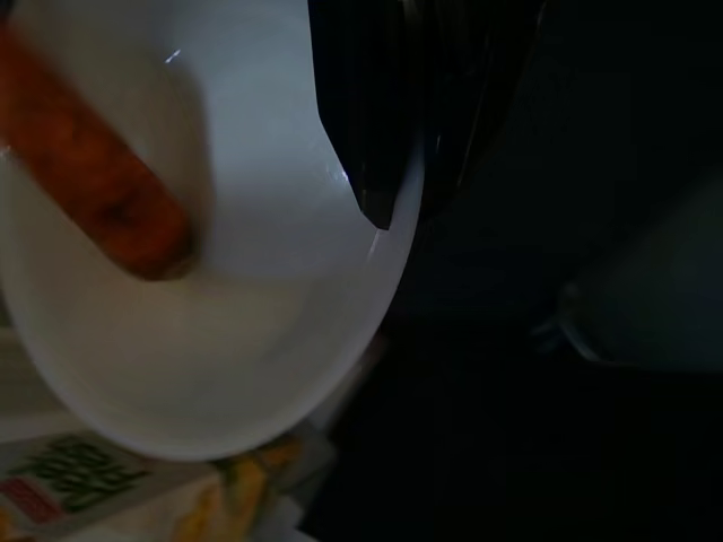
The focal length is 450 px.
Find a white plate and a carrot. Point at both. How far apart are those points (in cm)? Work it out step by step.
White plate: pixel (194, 367), depth ≈ 13.9 cm
Carrot: pixel (84, 166), depth ≈ 14.6 cm
Gap in the image plane ≈ 7.6 cm
Depth gap = 14.6 - 13.9 = 0.7 cm
Straight-line distance = sqrt(gap in the image plane^2 + depth gap^2) = sqrt(7.6^2 + 0.7^2) = 7.6 cm
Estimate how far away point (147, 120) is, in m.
0.155
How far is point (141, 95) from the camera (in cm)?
15.3
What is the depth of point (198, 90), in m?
0.151
